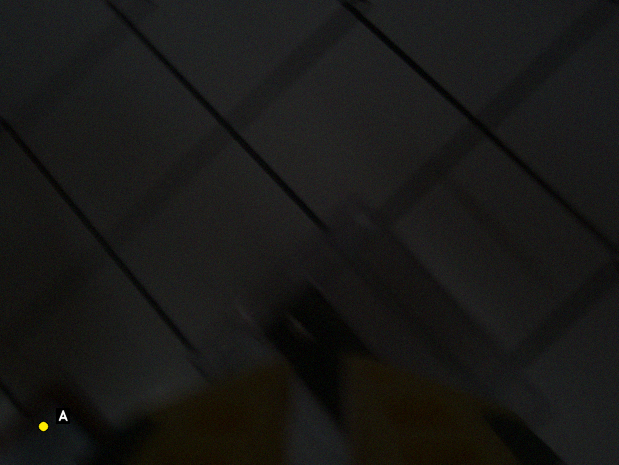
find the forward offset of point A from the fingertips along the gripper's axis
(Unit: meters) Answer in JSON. {"answer_m": 0.071}
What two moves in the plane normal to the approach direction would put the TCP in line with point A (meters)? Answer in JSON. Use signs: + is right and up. {"right_m": -0.148, "up_m": -0.114}
